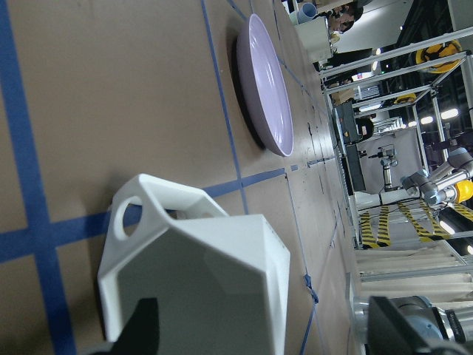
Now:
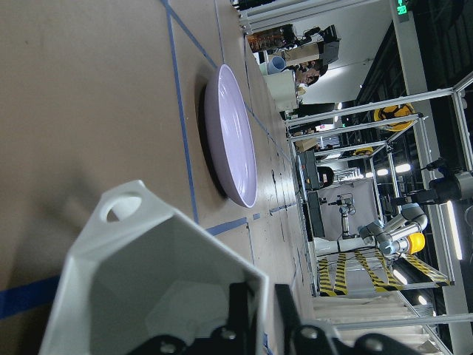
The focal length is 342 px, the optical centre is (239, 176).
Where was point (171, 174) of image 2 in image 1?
[211, 124]
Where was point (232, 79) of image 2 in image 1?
[262, 29]
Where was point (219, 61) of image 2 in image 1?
[248, 11]
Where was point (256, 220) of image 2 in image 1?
[295, 171]
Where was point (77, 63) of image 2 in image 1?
[120, 21]
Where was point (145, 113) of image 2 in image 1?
[183, 66]
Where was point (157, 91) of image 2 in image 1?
[192, 45]
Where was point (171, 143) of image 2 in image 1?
[209, 95]
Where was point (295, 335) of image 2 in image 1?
on the gripper
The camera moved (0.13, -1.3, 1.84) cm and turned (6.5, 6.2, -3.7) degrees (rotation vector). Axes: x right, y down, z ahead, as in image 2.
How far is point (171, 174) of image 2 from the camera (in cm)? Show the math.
Match in image 1: (211, 124)
Lens distortion: small
Corrected for the turn = (211, 124) rotated by (-6.5, -6.2, 3.7) degrees = (176, 160)
Disparity in y = 160 - 174 = -14 px
Pixels from centre = 160 - 176 = -16 px
Depth = (focal length * move down - pixels from centre * move ahead) / disparity = (342 * (-1.3) - (-16) * 1.84) / (-14) = (-444.6 - (-29.44)) / (-14) = -415.16 / (-14) = 29.7 cm
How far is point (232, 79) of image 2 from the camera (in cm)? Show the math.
Match in image 1: (262, 29)
Lens distortion: small
Corrected for the turn = (262, 29) rotated by (-6.5, -6.2, 3.7) degrees = (233, 74)
Disparity in y = 74 - 79 = -5 px, too small to triangulate
Estimated depth ~ 50.6 cm
